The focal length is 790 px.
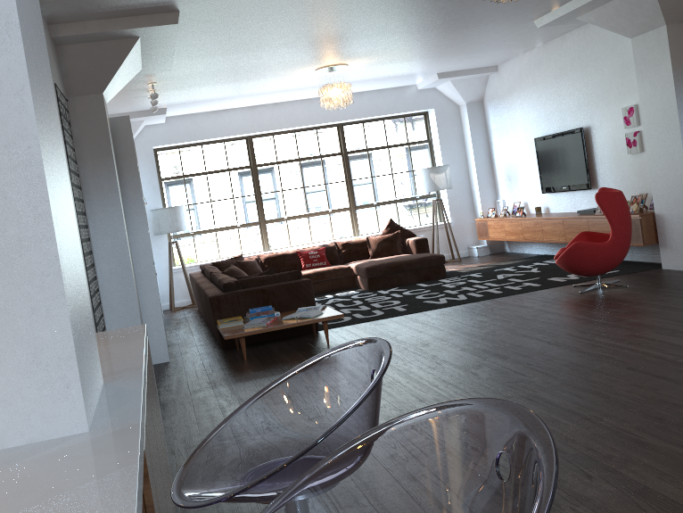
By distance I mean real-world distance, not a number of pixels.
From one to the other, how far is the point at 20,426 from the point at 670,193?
26.1 ft

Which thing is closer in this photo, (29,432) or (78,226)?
(29,432)

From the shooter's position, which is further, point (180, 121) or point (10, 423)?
point (180, 121)

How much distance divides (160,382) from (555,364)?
10.8 ft

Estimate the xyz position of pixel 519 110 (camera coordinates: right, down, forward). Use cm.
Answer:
(269, -222, 1203)

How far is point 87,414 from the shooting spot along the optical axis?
1.92 m

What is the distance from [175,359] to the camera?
777 cm

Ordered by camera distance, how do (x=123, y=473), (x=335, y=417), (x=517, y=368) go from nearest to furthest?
(x=123, y=473) → (x=335, y=417) → (x=517, y=368)

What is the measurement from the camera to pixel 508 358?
5734 millimetres

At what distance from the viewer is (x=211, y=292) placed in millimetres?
8217

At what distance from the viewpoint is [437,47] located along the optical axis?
32.5 ft

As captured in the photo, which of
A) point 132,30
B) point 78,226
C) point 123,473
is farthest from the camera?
point 132,30

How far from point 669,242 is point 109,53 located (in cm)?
608

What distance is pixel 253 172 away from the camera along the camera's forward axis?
1294cm

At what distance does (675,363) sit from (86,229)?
14.7ft

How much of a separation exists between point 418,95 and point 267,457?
1204cm

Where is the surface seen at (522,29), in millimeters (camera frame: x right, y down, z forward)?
(2190, -2751, 9619)

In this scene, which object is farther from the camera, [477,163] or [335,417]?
[477,163]

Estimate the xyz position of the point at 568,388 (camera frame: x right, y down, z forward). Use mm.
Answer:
(1339, 778, 4746)

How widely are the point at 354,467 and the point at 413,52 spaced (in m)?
9.25

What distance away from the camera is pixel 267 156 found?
42.9 feet

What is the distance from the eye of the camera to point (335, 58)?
9.51 m

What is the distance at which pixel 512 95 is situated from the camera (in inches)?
479
